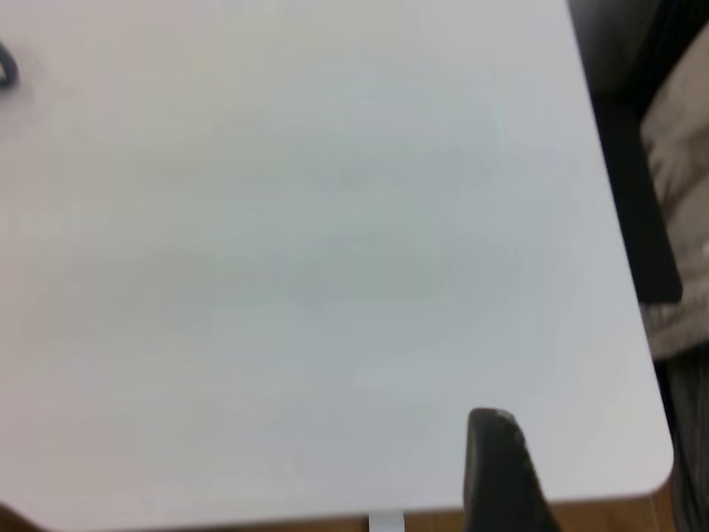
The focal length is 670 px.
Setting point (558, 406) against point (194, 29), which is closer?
point (558, 406)

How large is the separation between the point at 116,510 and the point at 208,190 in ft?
0.77

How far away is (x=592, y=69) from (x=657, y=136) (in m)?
0.27

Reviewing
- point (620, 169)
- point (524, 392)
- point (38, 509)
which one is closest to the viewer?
point (38, 509)

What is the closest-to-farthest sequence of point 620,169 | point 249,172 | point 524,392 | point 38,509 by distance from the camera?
point 38,509
point 524,392
point 249,172
point 620,169

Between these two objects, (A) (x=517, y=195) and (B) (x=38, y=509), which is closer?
(B) (x=38, y=509)

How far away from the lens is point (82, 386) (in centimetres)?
45.4

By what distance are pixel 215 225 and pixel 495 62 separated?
0.901 ft

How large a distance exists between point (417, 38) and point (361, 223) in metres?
0.18

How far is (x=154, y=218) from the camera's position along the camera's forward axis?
50.4 cm

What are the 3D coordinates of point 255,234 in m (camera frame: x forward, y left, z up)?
(0.503, 0.070, 0.028)

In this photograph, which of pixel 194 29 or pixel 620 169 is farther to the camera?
pixel 620 169

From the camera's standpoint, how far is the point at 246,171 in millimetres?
523

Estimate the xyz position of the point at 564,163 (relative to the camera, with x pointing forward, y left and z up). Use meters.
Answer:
(0.541, -0.172, 0.086)

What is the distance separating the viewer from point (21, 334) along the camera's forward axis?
1.527 feet

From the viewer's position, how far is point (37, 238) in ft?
1.61

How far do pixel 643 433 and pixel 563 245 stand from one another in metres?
0.14

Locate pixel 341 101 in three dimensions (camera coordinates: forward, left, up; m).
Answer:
(0.552, 0.005, 0.139)

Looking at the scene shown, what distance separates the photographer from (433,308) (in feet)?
1.60

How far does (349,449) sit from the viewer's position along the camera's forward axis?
1.466 ft

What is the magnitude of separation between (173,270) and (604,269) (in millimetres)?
319

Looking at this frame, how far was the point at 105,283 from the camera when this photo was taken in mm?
483

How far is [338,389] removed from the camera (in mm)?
462
